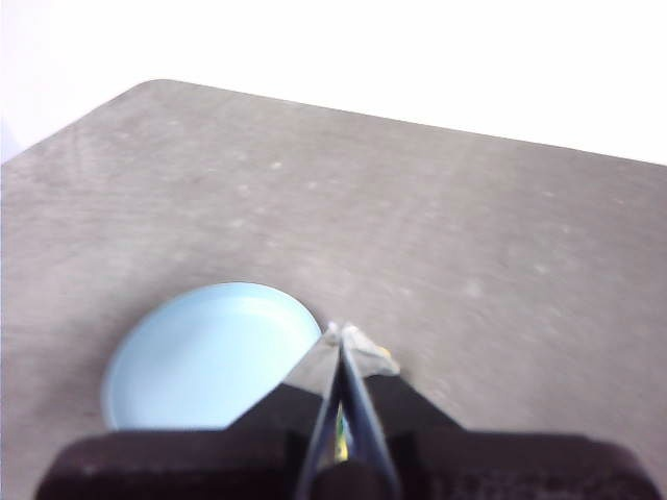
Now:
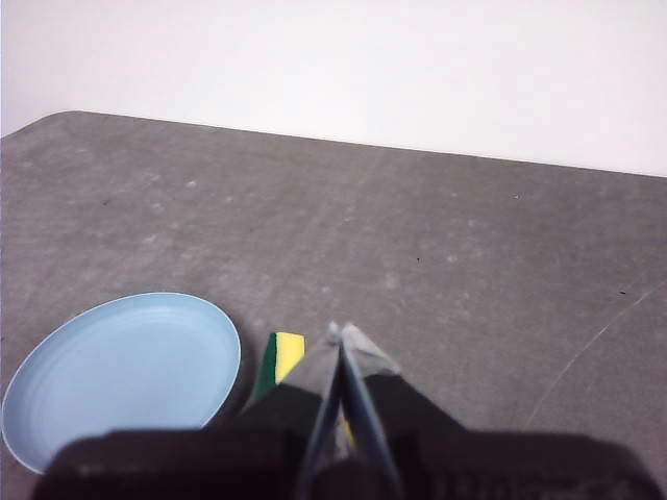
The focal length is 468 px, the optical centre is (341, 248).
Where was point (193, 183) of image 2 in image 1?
[278, 165]
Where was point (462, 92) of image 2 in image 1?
[568, 80]
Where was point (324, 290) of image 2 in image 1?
[405, 292]
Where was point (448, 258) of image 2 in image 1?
[538, 268]
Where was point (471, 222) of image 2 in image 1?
[565, 228]
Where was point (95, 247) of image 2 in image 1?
[187, 228]
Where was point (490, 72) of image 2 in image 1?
[603, 60]
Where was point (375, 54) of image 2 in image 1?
[475, 35]
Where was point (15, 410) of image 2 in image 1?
[119, 390]
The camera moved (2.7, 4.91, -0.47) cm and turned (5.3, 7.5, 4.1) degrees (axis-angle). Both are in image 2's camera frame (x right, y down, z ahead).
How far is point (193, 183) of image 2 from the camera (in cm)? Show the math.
Match in image 1: (278, 165)
Lens distortion: small
Without the rotation = (278, 165) rotated by (-5.3, -7.5, -4.1) degrees = (211, 214)
Shift in y = 214 − 183 = 31 px
Pixels from centre = 214 − 248 = -34 px
Depth = (focal length × move down − pixels from centre × move ahead) / shift = (468 × 4.91 − (-34) × (-0.47)) / 31 = (2297.88 − 15.98) / 31 = 2281.9 / 31 = 73.6 cm
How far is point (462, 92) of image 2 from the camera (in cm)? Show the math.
Match in image 1: (568, 80)
Lens distortion: small
Without the rotation = (568, 80) rotated by (-5.3, -7.5, -4.1) degrees = (481, 122)
Shift in y = 122 − 92 = 30 px
Pixels from centre = 122 − 248 = -126 px
Depth = (focal length × move down − pixels from centre × move ahead) / shift = (468 × 4.91 − (-126) × (-0.47)) / 30 = (2297.88 − 59.22) / 30 = 2238.66 / 30 = 74.6 cm
